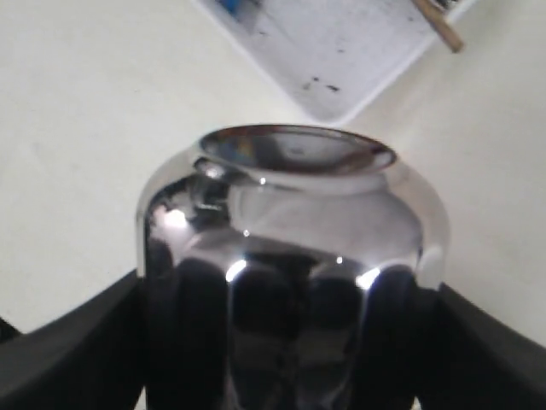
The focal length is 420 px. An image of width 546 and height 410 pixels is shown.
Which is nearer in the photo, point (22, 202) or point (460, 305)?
point (460, 305)

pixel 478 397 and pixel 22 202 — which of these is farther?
pixel 22 202

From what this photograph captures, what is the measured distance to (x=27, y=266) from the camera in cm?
40.4

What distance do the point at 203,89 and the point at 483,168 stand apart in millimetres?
219

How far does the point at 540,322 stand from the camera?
0.966 feet

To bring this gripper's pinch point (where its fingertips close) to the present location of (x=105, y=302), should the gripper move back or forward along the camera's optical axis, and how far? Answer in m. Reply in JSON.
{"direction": "back", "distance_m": 0.031}

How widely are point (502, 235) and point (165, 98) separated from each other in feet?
0.909

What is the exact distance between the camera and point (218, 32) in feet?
1.101

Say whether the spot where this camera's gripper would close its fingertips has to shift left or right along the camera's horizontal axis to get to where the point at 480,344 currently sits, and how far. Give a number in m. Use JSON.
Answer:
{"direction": "right", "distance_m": 0.037}

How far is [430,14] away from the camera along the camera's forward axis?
0.217 metres

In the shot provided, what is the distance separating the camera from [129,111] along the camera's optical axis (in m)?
0.361

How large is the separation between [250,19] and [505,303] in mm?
281

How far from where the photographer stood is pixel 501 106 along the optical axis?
29.0 cm

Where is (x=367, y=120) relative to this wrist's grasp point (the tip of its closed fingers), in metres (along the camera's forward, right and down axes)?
(0.192, 0.069, -0.083)

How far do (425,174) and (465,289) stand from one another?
0.088 m

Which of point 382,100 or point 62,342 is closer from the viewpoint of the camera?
point 62,342

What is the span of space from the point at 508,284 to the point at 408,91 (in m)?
0.152

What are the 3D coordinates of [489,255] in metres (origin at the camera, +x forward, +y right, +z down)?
(0.299, 0.153, 0.048)

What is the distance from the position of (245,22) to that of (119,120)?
5.36 inches

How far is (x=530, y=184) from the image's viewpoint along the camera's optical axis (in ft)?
0.950

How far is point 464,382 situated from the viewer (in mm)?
82

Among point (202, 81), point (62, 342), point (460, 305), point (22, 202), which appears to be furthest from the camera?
point (22, 202)

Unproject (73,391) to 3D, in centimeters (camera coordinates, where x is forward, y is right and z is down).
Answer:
(6.8, -3.2, 3.2)

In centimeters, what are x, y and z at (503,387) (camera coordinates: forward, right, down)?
(6.8, 3.7, 3.2)

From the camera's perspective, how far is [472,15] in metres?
0.290

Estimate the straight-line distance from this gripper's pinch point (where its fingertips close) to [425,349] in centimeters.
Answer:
4.0

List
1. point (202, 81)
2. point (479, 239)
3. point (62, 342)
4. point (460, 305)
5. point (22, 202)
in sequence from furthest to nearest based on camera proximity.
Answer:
point (22, 202), point (202, 81), point (479, 239), point (460, 305), point (62, 342)
